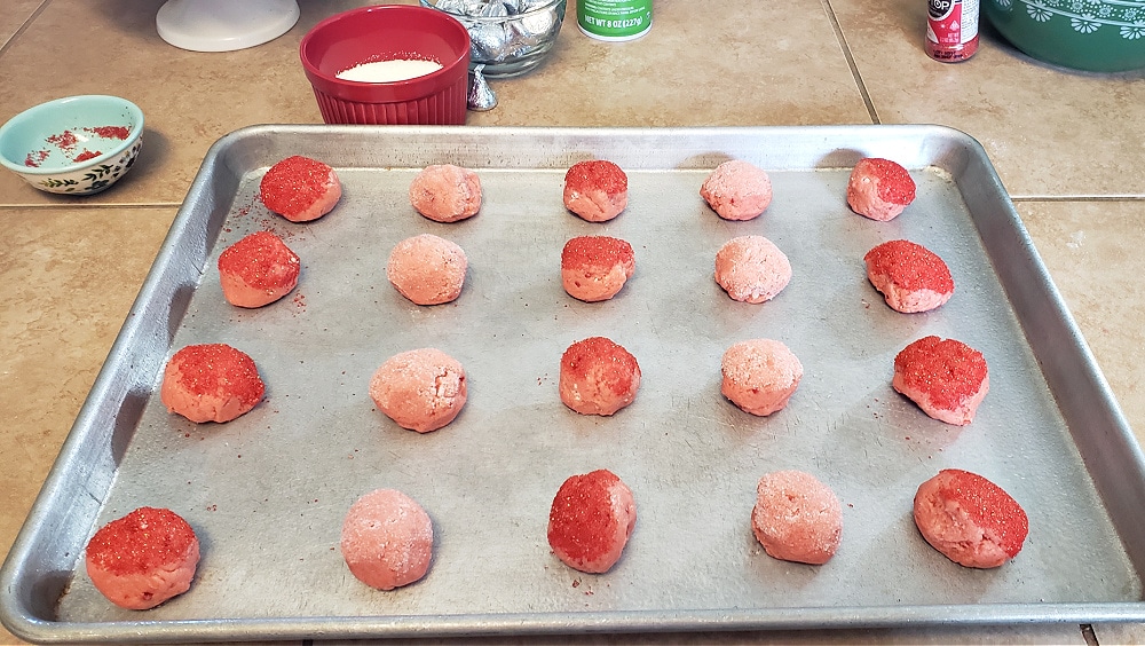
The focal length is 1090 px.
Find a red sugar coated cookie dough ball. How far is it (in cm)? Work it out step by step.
Position in the image: (970, 519)
Opposite edges: (918, 490), (1020, 546)
Apparent span = √((1020 - 918)² + (546 - 490)²) = 116 px
Real span ≈ 4.5 cm
Distance = focal length × real span / apparent span = 1090 × 4.5 / 116 = 42.3 cm
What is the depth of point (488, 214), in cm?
57.1
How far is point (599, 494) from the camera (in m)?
0.422
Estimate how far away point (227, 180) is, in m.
0.572
